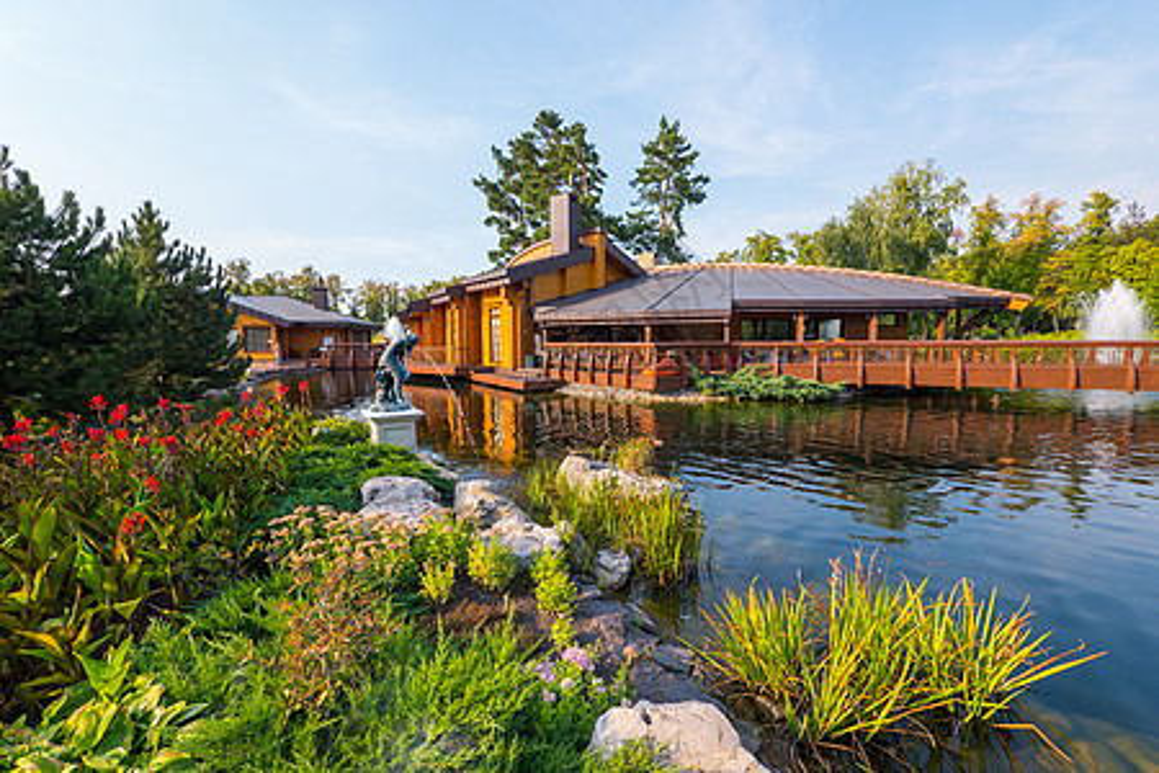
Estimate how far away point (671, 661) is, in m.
4.270
